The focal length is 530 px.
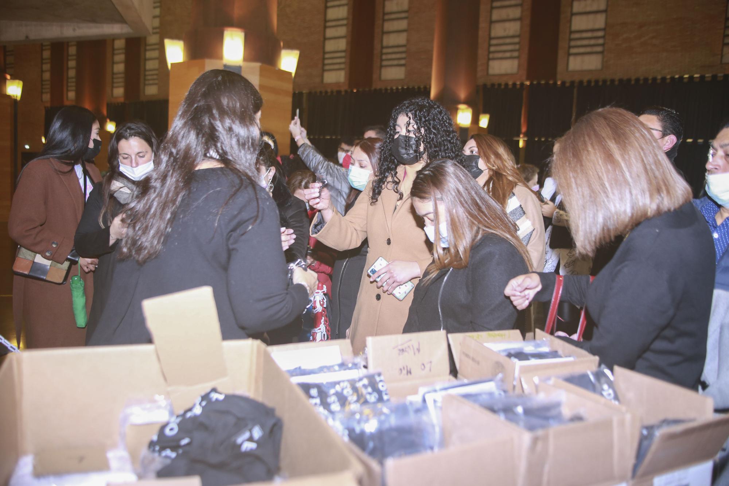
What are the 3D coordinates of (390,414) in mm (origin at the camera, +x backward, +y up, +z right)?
(-990, -319, 48)

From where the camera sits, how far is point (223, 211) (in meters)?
1.33

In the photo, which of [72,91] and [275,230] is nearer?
[275,230]

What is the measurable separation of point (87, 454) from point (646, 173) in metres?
1.41

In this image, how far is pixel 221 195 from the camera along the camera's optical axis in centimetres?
135

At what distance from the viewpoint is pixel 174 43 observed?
300 inches

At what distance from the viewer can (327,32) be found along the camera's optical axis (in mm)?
14914

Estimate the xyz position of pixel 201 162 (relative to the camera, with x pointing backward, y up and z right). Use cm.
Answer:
(-143, 22, -44)

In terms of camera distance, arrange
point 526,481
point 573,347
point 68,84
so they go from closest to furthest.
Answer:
point 526,481 → point 573,347 → point 68,84

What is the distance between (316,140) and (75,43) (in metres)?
10.4

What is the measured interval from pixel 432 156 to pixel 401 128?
20 centimetres

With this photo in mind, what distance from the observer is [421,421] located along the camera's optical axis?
39.5 inches

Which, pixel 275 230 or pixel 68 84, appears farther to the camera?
pixel 68 84

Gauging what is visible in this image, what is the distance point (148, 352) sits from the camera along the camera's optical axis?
3.52 feet

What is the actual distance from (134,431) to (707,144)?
11597mm

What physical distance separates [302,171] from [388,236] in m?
1.89

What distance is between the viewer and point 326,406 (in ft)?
3.51

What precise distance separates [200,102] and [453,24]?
9.71m

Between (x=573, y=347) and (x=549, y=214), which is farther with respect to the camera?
(x=549, y=214)

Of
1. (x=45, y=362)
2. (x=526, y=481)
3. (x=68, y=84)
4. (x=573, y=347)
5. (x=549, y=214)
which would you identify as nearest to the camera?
(x=526, y=481)

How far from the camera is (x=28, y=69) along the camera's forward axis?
20.2 m

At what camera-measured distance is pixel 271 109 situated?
19.3 ft

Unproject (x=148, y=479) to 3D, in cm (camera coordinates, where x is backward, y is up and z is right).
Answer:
(-75, -34, -31)
